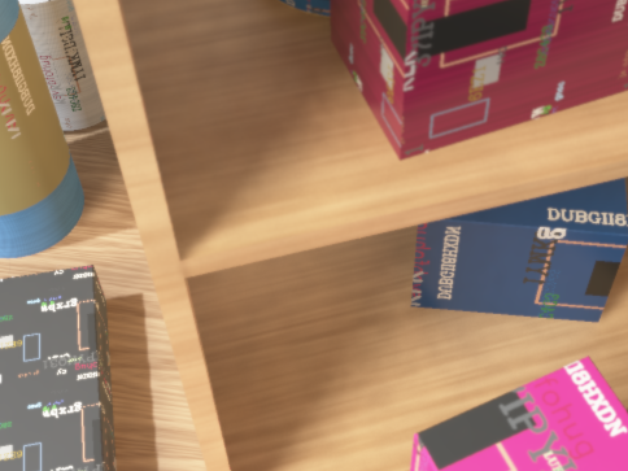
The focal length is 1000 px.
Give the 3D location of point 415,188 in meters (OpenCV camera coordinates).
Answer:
(0.034, -0.016, 0.336)

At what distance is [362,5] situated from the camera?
0.329 m

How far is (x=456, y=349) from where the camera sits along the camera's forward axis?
54.5 cm

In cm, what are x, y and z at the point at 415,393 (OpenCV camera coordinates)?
(5.4, 8.4, 53.0)

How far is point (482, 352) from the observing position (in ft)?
1.783

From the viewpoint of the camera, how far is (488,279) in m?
0.531

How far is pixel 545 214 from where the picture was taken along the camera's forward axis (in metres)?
0.495

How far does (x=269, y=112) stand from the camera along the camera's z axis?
35.9 cm

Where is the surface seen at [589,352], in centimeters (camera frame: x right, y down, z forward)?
(15.1, 6.4, 54.1)

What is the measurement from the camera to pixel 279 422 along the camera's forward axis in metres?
0.523

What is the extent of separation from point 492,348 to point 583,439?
0.790ft

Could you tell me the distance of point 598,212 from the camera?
495 mm

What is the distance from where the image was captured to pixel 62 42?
600 millimetres

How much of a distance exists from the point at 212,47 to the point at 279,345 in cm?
21.6
